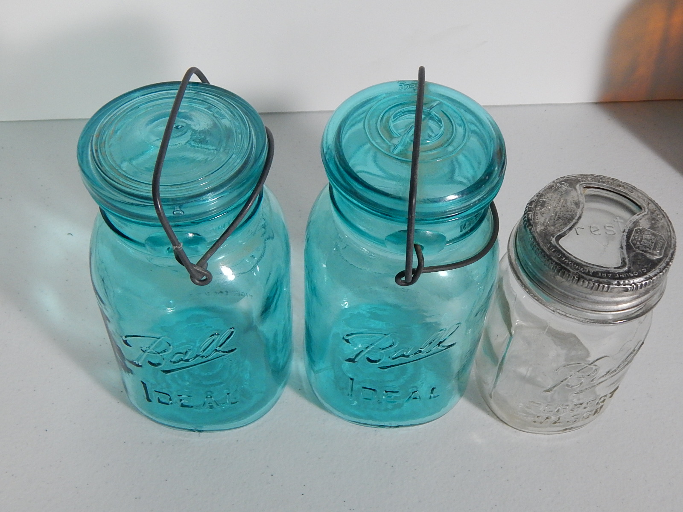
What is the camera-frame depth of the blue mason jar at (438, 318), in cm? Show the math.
Edges: (416, 80), (385, 426)
Real size across the line of sight: about 18.0 cm
Apparent size = sqrt((416 - 385)^2 + (426 - 80)^2) = 347 px
Focal length: about 850 px
Depth = focal length * real size / apparent size = 850 * 18.0 / 347 = 44.1 cm
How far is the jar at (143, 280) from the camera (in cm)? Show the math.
Edges: (170, 82), (209, 431)
Real size across the line of sight: about 18.0 cm
Apparent size = sqrt((209 - 170)^2 + (431 - 82)^2) = 351 px
Depth = focal length * real size / apparent size = 850 * 18.0 / 351 = 43.6 cm
